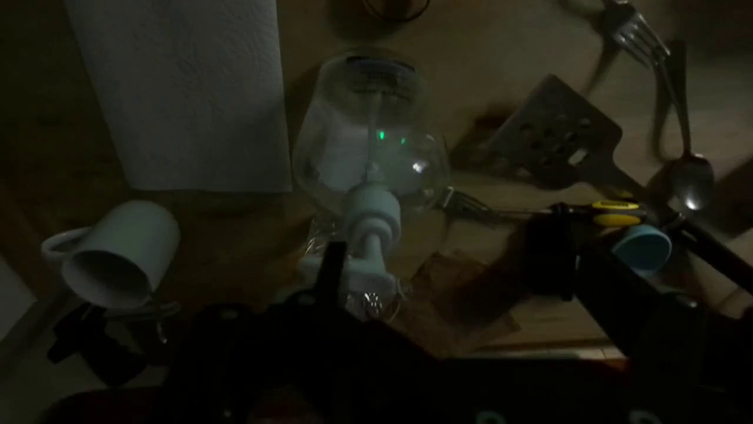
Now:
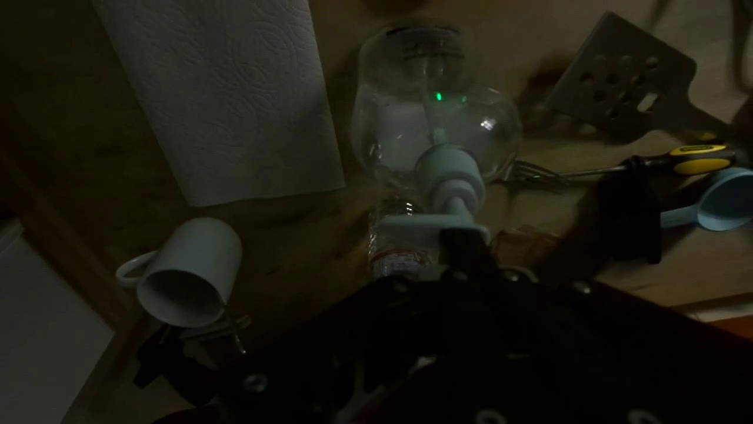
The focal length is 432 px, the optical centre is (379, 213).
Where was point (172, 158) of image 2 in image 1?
[118, 138]
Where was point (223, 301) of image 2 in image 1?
[152, 288]
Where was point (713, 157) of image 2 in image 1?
[627, 214]
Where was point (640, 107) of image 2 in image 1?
[571, 160]
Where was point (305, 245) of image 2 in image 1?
[245, 242]
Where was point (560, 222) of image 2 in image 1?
[490, 252]
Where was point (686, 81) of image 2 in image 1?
[613, 144]
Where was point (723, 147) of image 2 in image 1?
[637, 206]
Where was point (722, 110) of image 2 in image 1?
[640, 174]
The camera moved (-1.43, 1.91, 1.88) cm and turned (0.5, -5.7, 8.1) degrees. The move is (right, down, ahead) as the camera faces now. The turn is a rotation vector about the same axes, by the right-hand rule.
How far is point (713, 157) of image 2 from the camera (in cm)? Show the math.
Same point in image 1: (627, 214)
Lens distortion: small
Without the rotation = (627, 214) rotated by (-0.5, 5.7, -8.1) degrees = (685, 178)
Parallax in x = 685 - 713 = -28 px
Pixels from centre = 685 - 379 = 306 px
Depth = (focal length * move right - pixels from centre * move ahead) / parallax = (432 * (-1.43) - 306 * 1.88) / (-28) = (-617.76 - 575.28) / (-28) = -1193.04 / (-28) = 42.6 cm
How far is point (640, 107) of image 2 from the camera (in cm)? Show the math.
Same point in image 1: (571, 160)
Lens distortion: small
Without the rotation = (571, 160) rotated by (-0.5, 5.7, -8.1) degrees = (615, 130)
Parallax in x = 615 - 640 = -25 px
Pixels from centre = 615 - 379 = 236 px
Depth = (focal length * move right - pixels from centre * move ahead) / parallax = (432 * (-1.43) - 236 * 1.88) / (-25) = (-617.76 - 443.68) / (-25) = -1061.44 / (-25) = 42.5 cm
